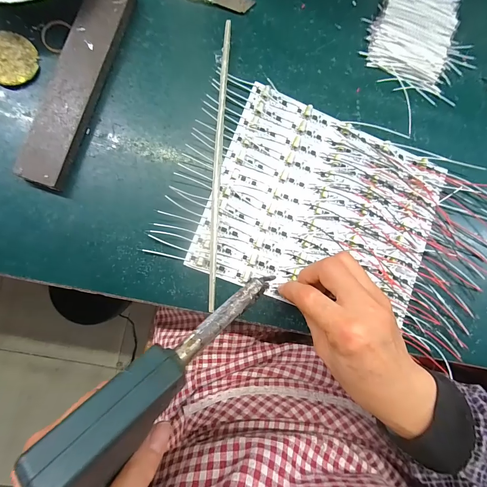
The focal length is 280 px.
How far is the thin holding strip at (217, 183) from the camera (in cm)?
26.7
